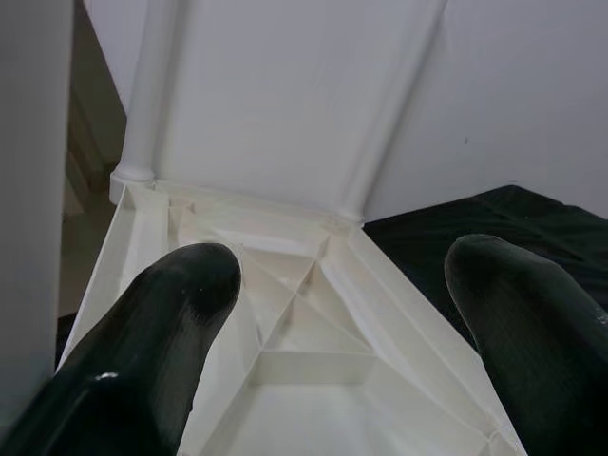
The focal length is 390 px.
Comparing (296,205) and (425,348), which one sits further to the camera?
(296,205)

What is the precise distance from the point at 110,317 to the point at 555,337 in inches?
2.90

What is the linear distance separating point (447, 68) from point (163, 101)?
40.9cm

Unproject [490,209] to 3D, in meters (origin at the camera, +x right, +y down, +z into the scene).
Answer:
(0.318, -0.032, 0.669)

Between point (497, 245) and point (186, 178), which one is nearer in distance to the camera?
point (497, 245)

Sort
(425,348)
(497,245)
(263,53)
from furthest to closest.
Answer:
(263,53) > (425,348) > (497,245)

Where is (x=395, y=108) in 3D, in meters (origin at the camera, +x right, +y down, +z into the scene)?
(0.132, -0.178, 0.578)

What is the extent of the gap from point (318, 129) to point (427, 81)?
18.1 centimetres

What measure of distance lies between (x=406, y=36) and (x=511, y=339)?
55.3 centimetres

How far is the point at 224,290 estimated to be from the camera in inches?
3.38

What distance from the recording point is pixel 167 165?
52.1 cm

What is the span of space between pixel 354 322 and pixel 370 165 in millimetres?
260

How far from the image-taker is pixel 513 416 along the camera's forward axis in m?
0.08

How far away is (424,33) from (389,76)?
7.3cm

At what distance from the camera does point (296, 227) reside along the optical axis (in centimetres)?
60.4

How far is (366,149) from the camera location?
590 mm

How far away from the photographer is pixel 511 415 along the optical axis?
0.08m

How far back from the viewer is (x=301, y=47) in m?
0.51

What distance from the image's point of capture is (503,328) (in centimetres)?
7.7

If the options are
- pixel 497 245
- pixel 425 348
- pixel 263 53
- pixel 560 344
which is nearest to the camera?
pixel 560 344

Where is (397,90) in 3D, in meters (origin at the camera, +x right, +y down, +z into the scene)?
(0.133, -0.202, 0.569)

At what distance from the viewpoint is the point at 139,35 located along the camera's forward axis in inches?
17.80

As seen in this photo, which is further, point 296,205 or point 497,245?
point 296,205
